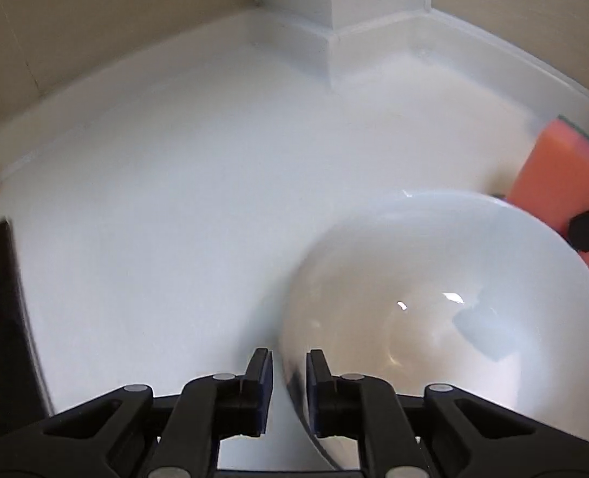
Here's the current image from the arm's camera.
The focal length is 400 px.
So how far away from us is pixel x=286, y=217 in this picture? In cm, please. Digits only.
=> 29.8
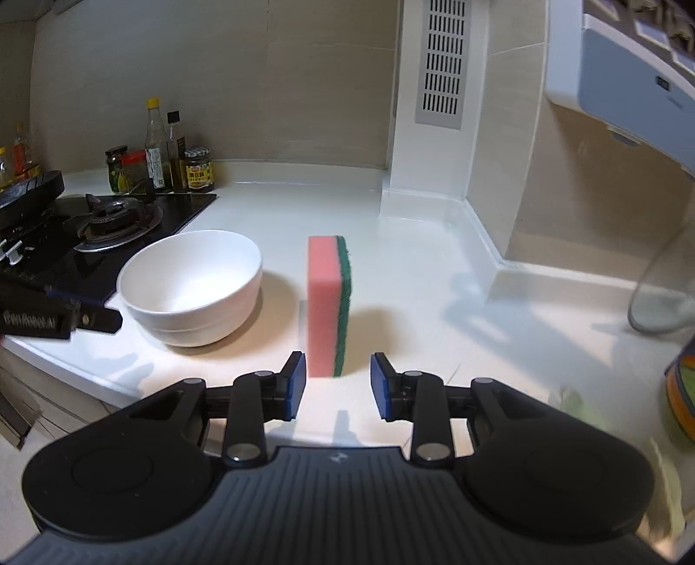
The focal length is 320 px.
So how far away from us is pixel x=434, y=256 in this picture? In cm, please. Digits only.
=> 49.9
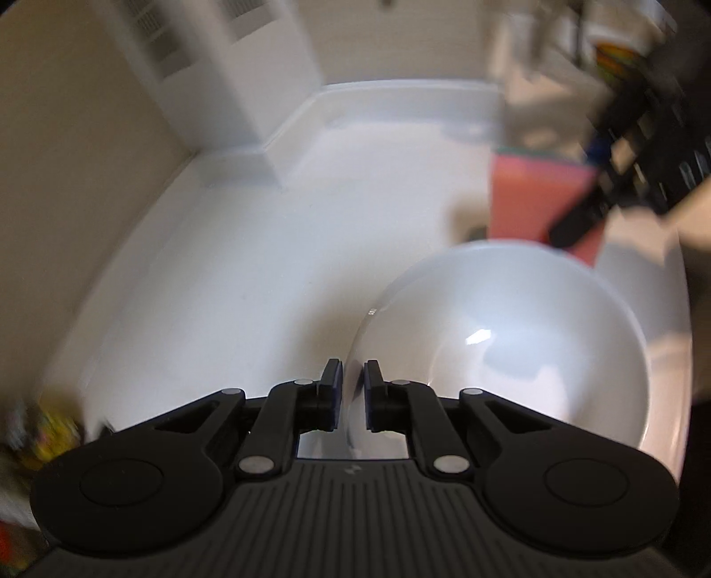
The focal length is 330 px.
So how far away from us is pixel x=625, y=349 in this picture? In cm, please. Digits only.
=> 12.0
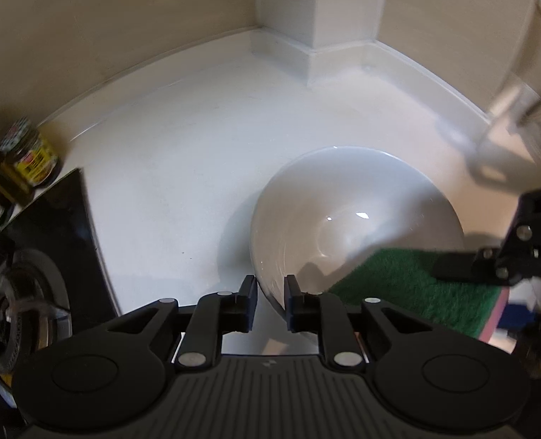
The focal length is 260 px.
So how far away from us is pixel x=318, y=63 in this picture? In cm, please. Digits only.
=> 34.9
